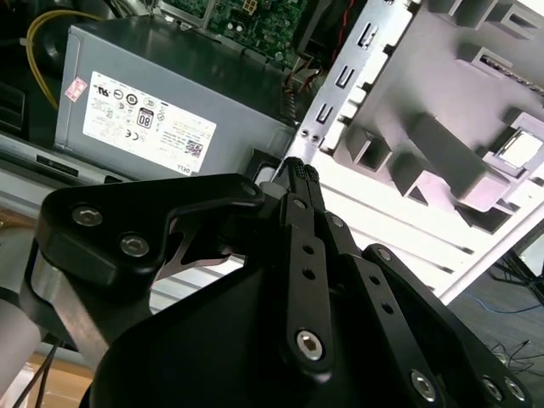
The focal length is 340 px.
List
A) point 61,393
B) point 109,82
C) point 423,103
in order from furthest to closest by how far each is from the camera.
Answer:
1. point 61,393
2. point 423,103
3. point 109,82

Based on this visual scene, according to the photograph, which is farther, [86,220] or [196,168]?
[196,168]

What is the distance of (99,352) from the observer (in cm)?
6.6

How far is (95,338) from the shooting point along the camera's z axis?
2.62 inches

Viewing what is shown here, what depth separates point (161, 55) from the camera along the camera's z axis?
208mm

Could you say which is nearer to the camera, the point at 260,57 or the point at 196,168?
the point at 196,168

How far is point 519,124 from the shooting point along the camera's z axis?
1.128 feet

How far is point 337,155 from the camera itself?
0.38 metres

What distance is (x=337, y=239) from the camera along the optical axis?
11.5cm

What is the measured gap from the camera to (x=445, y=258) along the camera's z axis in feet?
1.52

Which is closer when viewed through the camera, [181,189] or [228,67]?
[181,189]

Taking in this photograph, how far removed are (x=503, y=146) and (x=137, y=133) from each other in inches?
14.33

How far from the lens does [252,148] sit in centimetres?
21.6

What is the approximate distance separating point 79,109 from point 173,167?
0.219 feet

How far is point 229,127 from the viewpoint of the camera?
210 millimetres

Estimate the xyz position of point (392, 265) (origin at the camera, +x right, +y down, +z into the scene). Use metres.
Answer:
(0.041, 0.022, 0.114)

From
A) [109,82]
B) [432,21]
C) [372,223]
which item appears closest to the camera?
[109,82]

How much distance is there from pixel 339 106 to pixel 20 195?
0.45 meters

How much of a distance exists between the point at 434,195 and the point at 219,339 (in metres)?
0.40

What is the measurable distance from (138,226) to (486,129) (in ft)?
1.29

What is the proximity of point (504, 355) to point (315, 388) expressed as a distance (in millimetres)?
2463

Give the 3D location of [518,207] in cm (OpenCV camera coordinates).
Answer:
(31.1, 0.7, 41.8)

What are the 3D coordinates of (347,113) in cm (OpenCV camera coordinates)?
(8.2, -9.6, 36.2)
